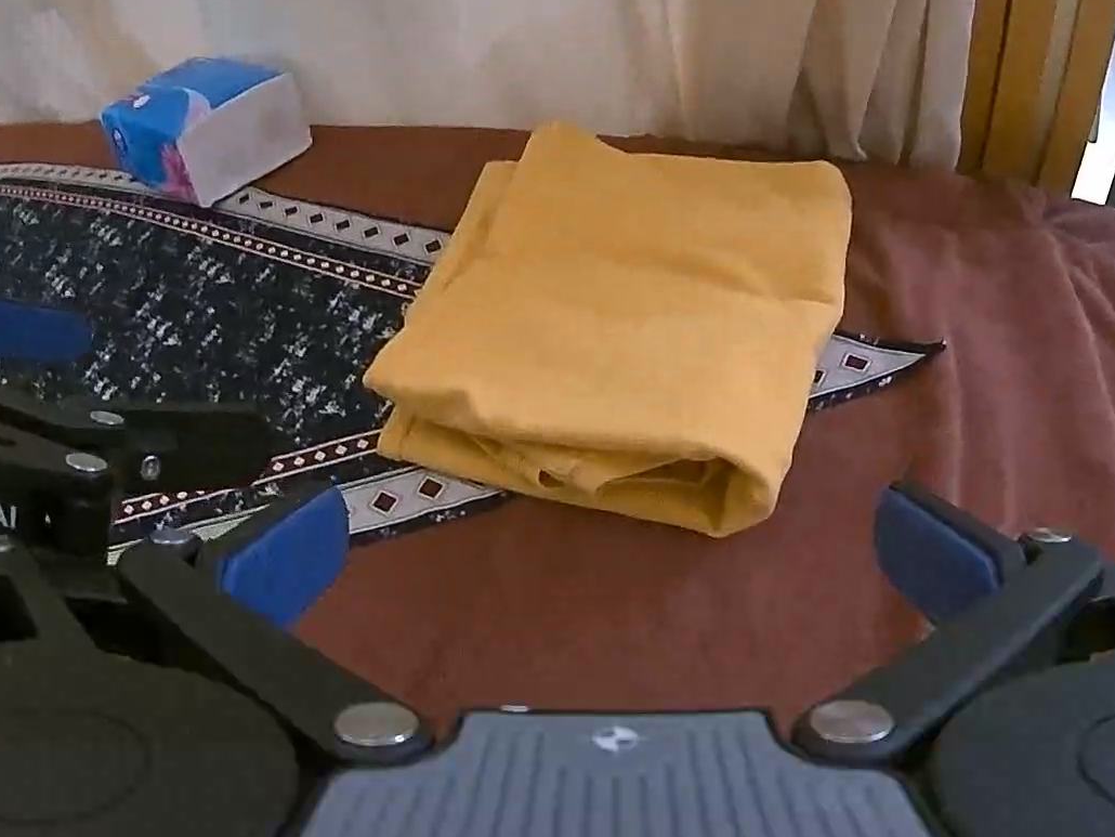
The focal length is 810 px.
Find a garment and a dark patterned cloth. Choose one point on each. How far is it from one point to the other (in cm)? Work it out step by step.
Garment: at (615, 330), depth ≈ 31.6 cm
Dark patterned cloth: at (266, 301), depth ≈ 38.6 cm
Gap in the image plane ≈ 17.9 cm
Depth gap = 38.6 - 31.6 = 7.0 cm
Straight-line distance = sqrt(gap in the image plane^2 + depth gap^2) = sqrt(17.9^2 + 7.0^2) = 19.2 cm
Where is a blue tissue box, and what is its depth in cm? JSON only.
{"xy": [200, 130], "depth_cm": 42.7}
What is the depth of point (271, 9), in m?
0.46
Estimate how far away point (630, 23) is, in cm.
41.0
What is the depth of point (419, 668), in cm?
25.2
